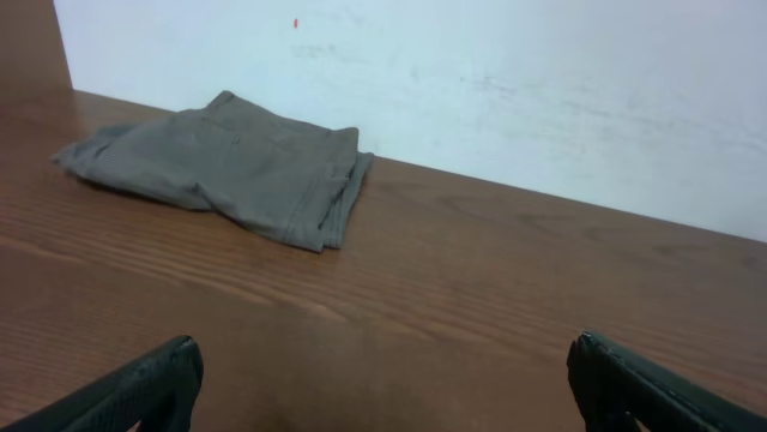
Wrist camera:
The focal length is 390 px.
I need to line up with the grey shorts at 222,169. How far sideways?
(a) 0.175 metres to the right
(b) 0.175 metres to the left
b
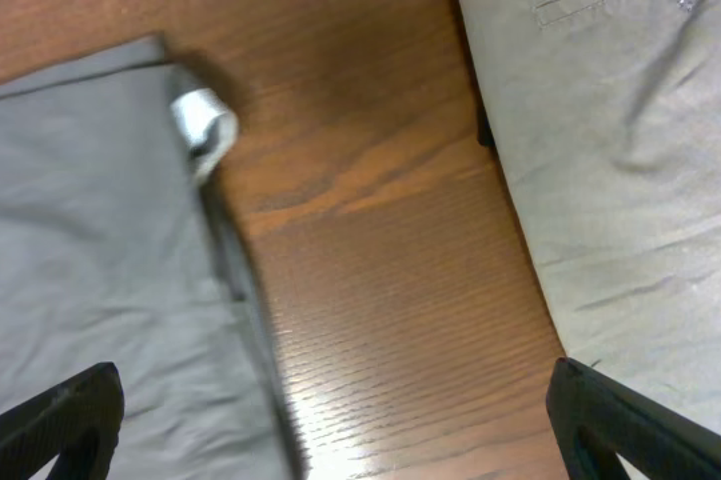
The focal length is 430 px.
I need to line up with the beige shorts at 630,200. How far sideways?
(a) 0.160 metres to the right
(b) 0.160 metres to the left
a
